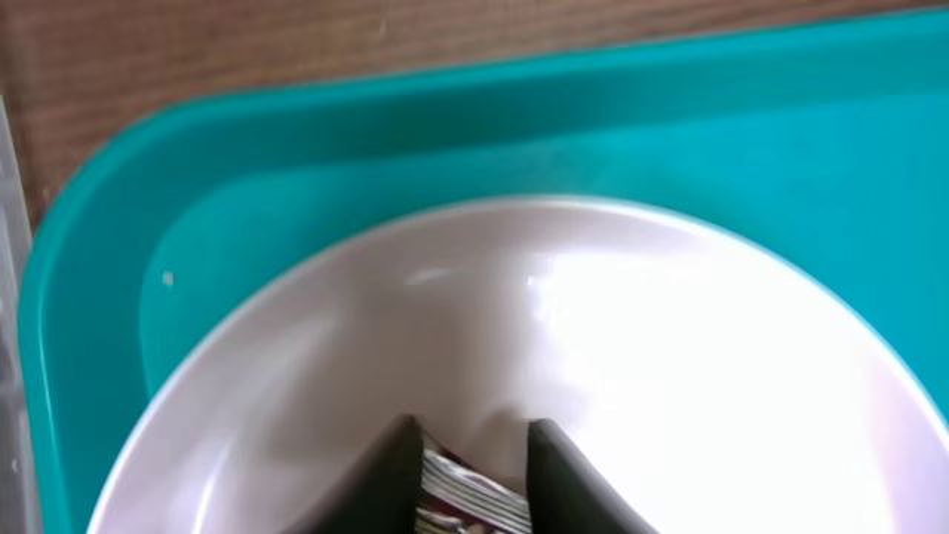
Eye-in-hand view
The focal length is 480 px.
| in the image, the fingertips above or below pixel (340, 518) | above |
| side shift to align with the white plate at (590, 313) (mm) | right 26 |
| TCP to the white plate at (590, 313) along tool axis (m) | 0.021 |
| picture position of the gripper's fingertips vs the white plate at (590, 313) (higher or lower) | lower |
